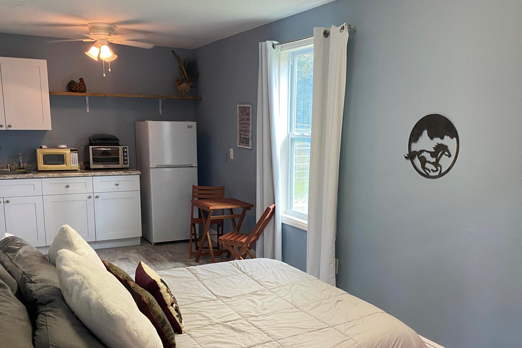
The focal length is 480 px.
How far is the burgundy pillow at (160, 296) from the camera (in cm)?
227.5
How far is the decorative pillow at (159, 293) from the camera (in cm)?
227.5
